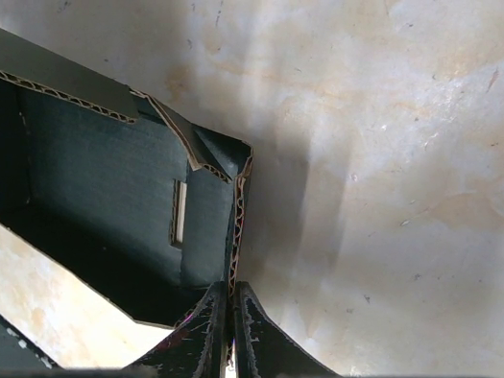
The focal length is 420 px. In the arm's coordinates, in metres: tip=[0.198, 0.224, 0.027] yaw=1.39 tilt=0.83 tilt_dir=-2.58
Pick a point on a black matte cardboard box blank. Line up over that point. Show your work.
Black matte cardboard box blank: at (114, 182)
Where the gripper would land: (257, 275)
Gap right in the picture: about -0.077 m
Gap up in the picture: about 0.029 m
Picture right, in the arm's axes = (cos(yaw), sin(yaw)) = (cos(1.39), sin(1.39)) = (0.180, 0.984)
Picture up, in the arm's axes = (-sin(yaw), cos(yaw)) = (-0.984, 0.180)
Move = gap right * picture right + gap up * picture up = -0.077 * (0.180, 0.984) + 0.029 * (-0.984, 0.180) = (-0.042, -0.071) m
Target = tip + move = (0.198, 0.224) + (-0.042, -0.071) = (0.156, 0.153) m
Distance to move = sqrt((-0.042)^2 + (-0.071)^2) = 0.082 m
Lined up before moving (within 0.02 m)? 0.082 >= 0.02, so no
